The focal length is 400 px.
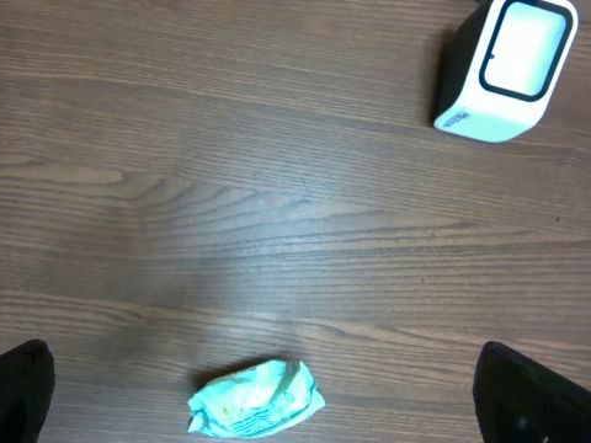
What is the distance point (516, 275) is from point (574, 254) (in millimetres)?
78

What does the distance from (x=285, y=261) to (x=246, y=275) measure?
0.041 meters

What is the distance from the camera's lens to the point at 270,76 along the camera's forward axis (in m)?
0.412

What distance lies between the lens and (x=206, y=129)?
0.394 meters

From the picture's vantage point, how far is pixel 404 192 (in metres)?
0.437

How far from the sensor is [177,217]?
1.253 ft

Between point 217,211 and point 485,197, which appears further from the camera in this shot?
point 485,197

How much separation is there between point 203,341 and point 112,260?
117 mm

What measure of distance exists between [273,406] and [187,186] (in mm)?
220

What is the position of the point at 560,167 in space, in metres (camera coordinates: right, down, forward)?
(0.302, -0.061, 0.484)

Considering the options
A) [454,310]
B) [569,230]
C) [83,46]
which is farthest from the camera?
[569,230]

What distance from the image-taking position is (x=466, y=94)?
39.2cm

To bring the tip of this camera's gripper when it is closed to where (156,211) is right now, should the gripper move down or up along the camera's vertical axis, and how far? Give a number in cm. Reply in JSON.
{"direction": "up", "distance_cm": 4.4}

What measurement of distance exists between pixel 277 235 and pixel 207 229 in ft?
0.230

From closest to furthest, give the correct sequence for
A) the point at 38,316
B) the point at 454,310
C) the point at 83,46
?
the point at 38,316, the point at 83,46, the point at 454,310

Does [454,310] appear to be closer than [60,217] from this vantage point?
No

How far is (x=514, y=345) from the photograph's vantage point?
455 millimetres

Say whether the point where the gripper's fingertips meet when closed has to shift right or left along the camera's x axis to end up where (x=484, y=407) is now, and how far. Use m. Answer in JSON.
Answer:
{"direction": "right", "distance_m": 0.051}

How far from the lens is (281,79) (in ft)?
1.361

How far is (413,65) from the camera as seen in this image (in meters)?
0.450

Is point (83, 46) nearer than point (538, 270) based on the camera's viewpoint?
Yes

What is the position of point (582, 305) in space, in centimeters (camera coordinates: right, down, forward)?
(32.2, 9.5, 47.8)

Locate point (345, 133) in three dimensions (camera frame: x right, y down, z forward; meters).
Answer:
(0.051, -0.092, 0.427)

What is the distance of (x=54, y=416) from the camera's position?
0.345 m

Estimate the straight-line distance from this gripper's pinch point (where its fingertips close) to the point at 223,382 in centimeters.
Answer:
27.3

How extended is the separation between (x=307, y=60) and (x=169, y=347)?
322 mm

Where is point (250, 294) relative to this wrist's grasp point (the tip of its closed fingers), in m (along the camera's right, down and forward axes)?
(-0.035, 0.038, 0.299)
